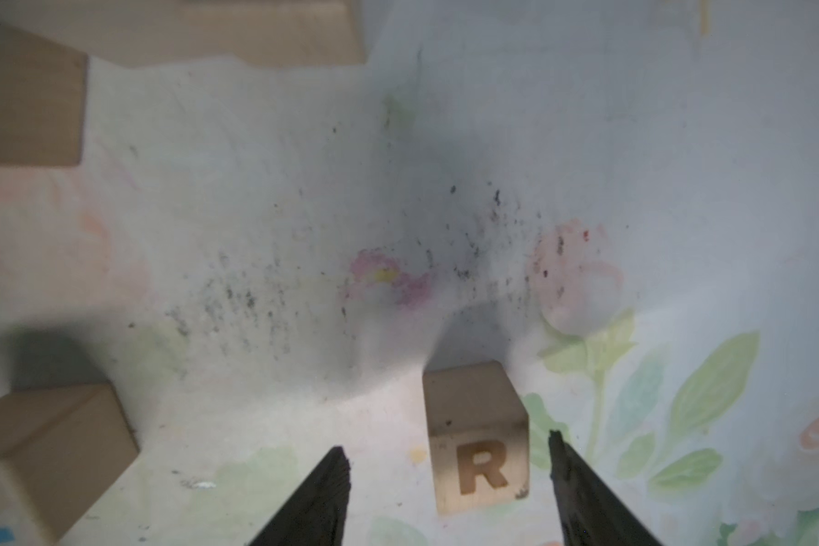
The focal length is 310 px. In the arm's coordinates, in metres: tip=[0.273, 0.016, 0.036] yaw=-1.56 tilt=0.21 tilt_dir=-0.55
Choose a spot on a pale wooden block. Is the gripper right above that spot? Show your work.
Pale wooden block: at (277, 31)
Spot straight below the gripper: (455, 455)
Gap right in the picture ≈ -0.039 m
Gap up in the picture ≈ 0.102 m
Picture right, in the arm's axes = (cos(yaw), sin(yaw)) = (cos(-1.56), sin(-1.56)) = (0.011, -1.000)
Picture up, in the arm's axes = (-sin(yaw), cos(yaw)) = (1.000, 0.011)
Move = gap right × picture right + gap up × picture up = -0.039 × (0.011, -1.000) + 0.102 × (1.000, 0.011) = (0.102, 0.040) m
New position = tip + move = (0.273, 0.016) + (0.102, 0.040) = (0.375, 0.056) m
Distance to move = √(0.102² + 0.040²) = 0.110 m
Lined up (within 0.02 m)? 0.110 ≥ 0.02, so no
